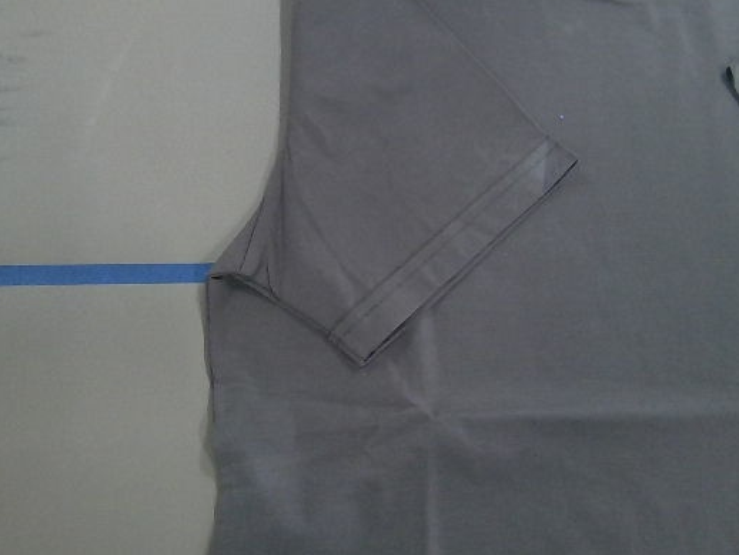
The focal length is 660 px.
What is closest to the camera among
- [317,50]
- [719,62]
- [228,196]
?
[228,196]

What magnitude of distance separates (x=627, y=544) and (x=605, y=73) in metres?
0.262

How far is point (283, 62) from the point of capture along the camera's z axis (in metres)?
0.365

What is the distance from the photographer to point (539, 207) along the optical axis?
0.369 m

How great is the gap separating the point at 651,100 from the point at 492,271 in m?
0.153

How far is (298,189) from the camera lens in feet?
1.143

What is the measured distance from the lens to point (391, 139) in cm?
36.4

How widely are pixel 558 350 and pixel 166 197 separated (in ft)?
0.715

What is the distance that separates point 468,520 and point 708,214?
8.71 inches

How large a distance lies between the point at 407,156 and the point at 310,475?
17.4 centimetres

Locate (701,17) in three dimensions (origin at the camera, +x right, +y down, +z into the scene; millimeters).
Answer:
(209, -164, 426)

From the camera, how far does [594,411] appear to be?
1.142ft

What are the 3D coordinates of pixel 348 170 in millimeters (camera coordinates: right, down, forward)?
(-11, -58, 355)

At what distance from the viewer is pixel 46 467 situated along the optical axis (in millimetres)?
294

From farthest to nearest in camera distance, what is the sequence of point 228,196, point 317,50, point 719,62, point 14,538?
point 719,62
point 317,50
point 228,196
point 14,538

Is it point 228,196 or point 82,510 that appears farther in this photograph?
point 228,196

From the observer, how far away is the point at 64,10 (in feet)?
1.143

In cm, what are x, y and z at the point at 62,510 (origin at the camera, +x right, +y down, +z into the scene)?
(-13.7, 10.4, 29.1)

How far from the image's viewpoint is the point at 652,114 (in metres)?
0.400

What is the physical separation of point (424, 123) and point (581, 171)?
0.307 feet

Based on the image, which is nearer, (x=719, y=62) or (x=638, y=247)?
(x=638, y=247)

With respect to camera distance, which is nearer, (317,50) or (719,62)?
(317,50)

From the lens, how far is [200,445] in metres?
0.309
